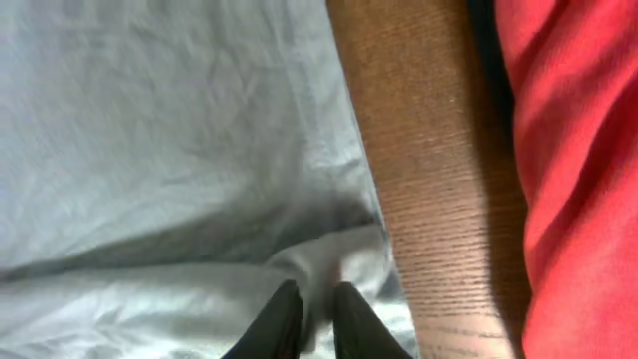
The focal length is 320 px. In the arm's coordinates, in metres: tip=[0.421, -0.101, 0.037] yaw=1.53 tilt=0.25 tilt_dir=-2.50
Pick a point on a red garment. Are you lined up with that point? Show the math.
Red garment: pixel (568, 39)
Where the gripper would land: (331, 242)
Error right in the image ≈ 0.063 m
Error up in the image ≈ 0.073 m
Image right, in the arm's axes = (cos(yaw), sin(yaw)) = (cos(1.53), sin(1.53)) = (0.041, 0.999)
Image up, in the arm's axes = (-sin(yaw), cos(yaw)) = (-0.999, 0.041)
Move = error right × image right + error up × image up = 0.063 × (0.041, 0.999) + 0.073 × (-0.999, 0.041) = (-0.070, 0.066) m
New position = tip + move = (0.421, -0.101) + (-0.070, 0.066) = (0.351, -0.035) m
Length of the move = √((-0.070)² + 0.066²) = 0.096 m
Lined up (within 0.02 m)? 0.096 ≥ 0.02, so no
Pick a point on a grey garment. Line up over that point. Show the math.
Grey garment: pixel (184, 166)
Where the gripper would land: (331, 242)
Error right in the image ≈ -0.066 m
Error up in the image ≈ 0.028 m
Image right, in the arm's axes = (cos(yaw), sin(yaw)) = (cos(1.53), sin(1.53)) = (0.041, 0.999)
Image up, in the arm's axes = (-sin(yaw), cos(yaw)) = (-0.999, 0.041)
Move = error right × image right + error up × image up = -0.066 × (0.041, 0.999) + 0.028 × (-0.999, 0.041) = (-0.031, -0.065) m
New position = tip + move = (0.421, -0.101) + (-0.031, -0.065) = (0.390, -0.166) m
Length of the move = √((-0.031)² + (-0.065)²) = 0.072 m
Lined up to begin with (within 0.02 m)? 0.072 ≥ 0.02, so no
